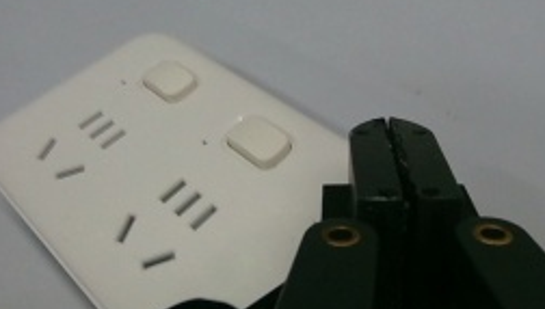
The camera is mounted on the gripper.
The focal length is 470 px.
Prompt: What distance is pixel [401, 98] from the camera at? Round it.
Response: 17 cm

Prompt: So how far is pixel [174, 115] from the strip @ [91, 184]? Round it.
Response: 3 cm

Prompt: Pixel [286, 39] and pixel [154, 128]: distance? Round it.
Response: 8 cm

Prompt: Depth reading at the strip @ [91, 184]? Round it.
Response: 13 cm

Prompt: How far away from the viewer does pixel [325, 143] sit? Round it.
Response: 13 cm

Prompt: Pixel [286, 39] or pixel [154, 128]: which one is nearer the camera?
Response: pixel [154, 128]

